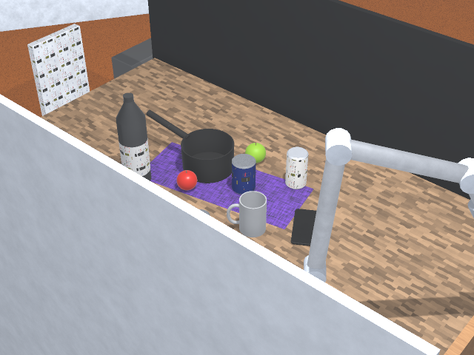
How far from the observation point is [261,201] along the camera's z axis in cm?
203.7

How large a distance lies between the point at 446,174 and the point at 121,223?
28.17 inches

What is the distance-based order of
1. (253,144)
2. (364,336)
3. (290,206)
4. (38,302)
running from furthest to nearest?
(253,144) > (290,206) > (38,302) > (364,336)

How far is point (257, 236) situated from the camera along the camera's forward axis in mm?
2038

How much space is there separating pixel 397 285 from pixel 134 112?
2.927ft

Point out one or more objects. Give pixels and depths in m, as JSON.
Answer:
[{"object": "bottle", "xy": [133, 137], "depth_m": 2.101}, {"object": "pot", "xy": [203, 149], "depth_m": 2.347}]

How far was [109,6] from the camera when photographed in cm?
508.2

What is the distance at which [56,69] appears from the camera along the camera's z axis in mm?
3571

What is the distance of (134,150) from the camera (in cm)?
212.9

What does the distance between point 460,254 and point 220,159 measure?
2.491 feet

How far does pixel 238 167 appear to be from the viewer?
2122 mm

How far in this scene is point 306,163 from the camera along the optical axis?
2155mm

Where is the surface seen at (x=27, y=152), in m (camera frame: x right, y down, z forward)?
(-0.462, -0.055, 1.559)

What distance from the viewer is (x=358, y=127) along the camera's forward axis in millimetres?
2324

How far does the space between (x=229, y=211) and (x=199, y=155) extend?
1.248 feet

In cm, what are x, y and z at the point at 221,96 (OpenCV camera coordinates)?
(-5.7, -30.3, 263.7)

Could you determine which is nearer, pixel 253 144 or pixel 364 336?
pixel 364 336

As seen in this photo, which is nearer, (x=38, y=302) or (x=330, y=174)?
(x=330, y=174)
